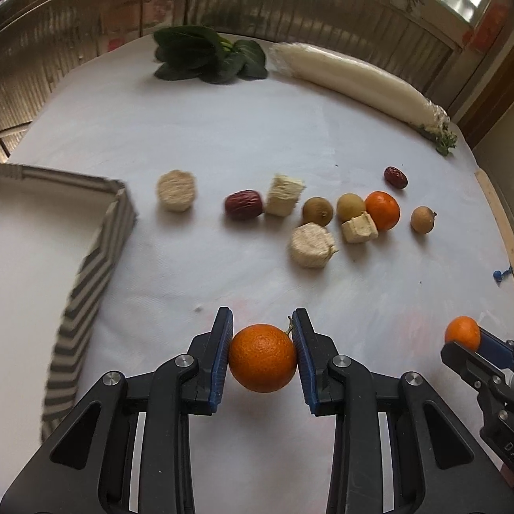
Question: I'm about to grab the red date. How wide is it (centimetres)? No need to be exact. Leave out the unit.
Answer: 3

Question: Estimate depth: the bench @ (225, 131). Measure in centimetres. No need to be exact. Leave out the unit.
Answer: 21

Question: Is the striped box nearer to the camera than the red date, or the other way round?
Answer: striped box

